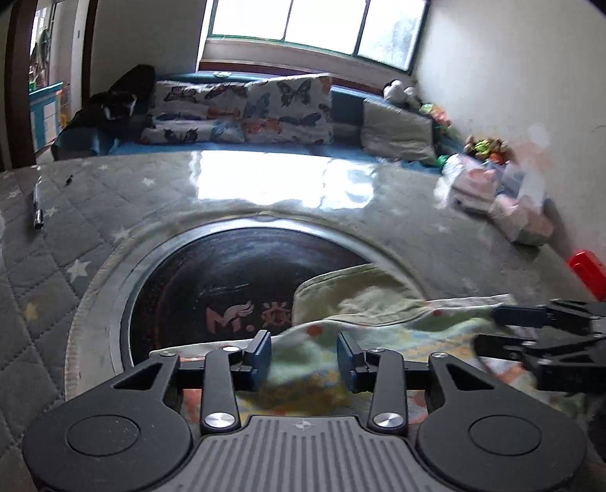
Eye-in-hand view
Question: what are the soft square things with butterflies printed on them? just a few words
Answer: cushions on the sofa

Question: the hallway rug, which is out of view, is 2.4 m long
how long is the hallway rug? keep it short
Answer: 2.4 m

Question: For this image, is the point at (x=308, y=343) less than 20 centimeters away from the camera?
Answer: Yes

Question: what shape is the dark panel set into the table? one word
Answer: round

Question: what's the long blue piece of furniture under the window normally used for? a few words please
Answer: sitting on

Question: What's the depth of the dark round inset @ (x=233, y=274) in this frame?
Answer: 23.4 centimeters from the camera.

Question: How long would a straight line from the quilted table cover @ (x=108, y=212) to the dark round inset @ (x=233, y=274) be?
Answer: It's about 17.4 centimeters.

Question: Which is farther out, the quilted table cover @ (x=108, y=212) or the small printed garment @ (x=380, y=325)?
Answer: It would be the quilted table cover.

